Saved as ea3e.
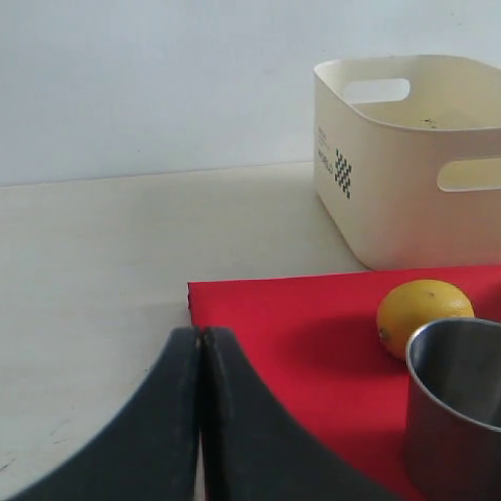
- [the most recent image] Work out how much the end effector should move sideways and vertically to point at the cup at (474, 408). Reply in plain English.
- Needs 0.156 meters right and 0.130 meters down to point at the cup at (474, 408).
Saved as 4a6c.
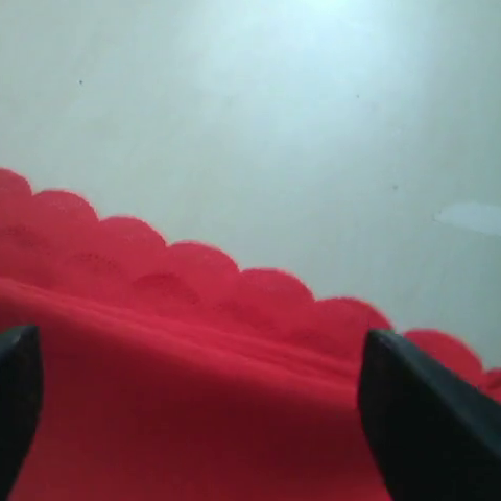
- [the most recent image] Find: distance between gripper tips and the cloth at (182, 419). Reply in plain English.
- That's about 0.104 meters.
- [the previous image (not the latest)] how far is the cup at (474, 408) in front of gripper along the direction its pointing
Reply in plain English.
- I'd say 0.142 meters.
